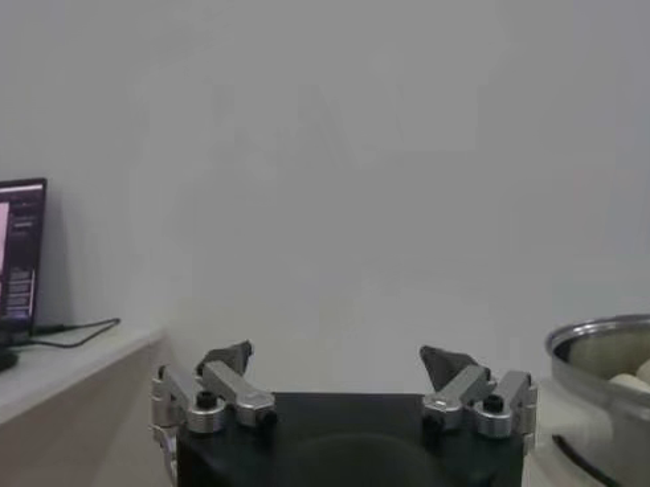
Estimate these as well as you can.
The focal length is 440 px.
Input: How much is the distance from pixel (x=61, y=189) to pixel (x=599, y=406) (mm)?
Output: 749 millimetres
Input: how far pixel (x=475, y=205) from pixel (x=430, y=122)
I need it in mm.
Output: 136 millimetres
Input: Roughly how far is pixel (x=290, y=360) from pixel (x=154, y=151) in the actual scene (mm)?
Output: 383 millimetres
